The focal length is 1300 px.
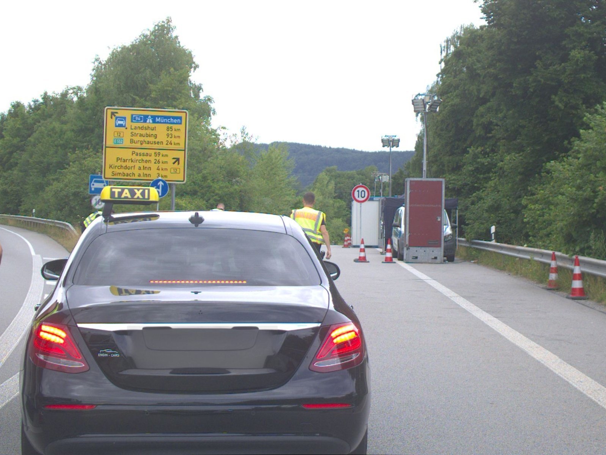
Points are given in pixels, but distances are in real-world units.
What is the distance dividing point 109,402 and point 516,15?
39.2m

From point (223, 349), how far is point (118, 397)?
1.74 feet

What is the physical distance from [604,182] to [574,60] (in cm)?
1683

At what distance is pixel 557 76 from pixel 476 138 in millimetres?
20151

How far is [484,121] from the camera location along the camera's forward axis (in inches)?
2372

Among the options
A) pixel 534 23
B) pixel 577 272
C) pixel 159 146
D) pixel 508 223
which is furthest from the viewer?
pixel 159 146

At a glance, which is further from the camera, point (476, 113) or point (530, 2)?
point (476, 113)

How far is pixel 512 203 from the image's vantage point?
47.0 meters

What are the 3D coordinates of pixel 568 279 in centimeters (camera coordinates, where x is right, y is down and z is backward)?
(543, 106, -2661)

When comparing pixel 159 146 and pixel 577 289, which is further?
pixel 159 146

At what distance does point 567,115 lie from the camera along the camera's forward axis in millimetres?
43779

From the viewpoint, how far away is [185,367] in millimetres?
6084

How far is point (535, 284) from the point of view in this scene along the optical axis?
28.3 meters

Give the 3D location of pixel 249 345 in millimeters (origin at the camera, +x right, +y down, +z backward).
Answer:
(-254, 556, -6125)

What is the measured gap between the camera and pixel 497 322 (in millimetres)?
17838

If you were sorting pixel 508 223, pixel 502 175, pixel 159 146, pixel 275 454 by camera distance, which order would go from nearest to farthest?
pixel 275 454
pixel 508 223
pixel 159 146
pixel 502 175

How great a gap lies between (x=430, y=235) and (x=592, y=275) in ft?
59.7

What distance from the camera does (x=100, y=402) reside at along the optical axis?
6.01 m

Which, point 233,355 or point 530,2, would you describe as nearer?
point 233,355

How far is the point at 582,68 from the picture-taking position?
131 feet

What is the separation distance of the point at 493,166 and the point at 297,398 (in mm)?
52144

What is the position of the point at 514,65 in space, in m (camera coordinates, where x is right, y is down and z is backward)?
(6.93, -5.26, -42.52)

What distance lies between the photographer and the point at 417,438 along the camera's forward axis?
8.64m
